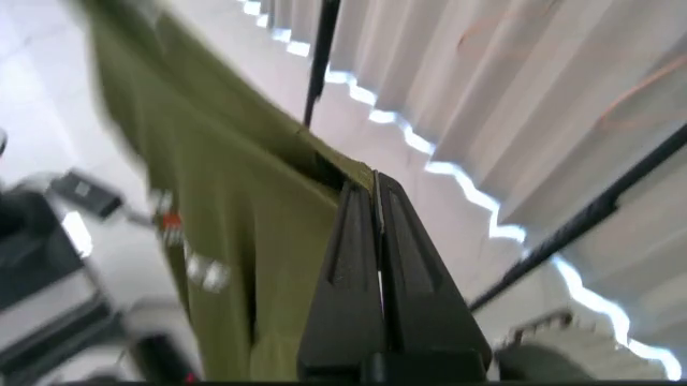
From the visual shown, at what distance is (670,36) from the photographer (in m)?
0.888

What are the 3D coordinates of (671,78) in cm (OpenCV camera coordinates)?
(88.3, -30.4, 91.5)

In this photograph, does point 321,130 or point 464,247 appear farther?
point 321,130

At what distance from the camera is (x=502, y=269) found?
1.342 meters

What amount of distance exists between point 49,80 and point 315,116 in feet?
3.686

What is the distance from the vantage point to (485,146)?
4.743 feet

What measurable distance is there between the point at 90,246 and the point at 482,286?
4.348 feet

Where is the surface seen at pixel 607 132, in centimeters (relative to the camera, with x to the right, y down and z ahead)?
(82.9, -18.7, 106.8)

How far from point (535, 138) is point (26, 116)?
6.235ft

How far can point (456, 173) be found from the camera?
1609 mm

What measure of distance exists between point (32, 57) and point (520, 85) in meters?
2.003

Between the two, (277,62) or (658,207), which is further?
(277,62)

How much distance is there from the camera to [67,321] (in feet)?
1.620

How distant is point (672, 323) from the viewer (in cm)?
113.6

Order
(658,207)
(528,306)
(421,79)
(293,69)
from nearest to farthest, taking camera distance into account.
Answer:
1. (658,207)
2. (528,306)
3. (421,79)
4. (293,69)

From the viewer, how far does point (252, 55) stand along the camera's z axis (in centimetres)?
191.3

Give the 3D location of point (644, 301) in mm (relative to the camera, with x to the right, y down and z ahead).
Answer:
(1063, 384, 1196)

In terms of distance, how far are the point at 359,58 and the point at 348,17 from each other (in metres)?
0.199

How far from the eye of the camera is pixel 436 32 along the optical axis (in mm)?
1400

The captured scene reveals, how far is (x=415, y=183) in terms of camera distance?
1544mm

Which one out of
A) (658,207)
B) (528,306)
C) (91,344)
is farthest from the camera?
(528,306)

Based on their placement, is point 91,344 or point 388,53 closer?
point 91,344

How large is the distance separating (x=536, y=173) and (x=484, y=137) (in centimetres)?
24.8
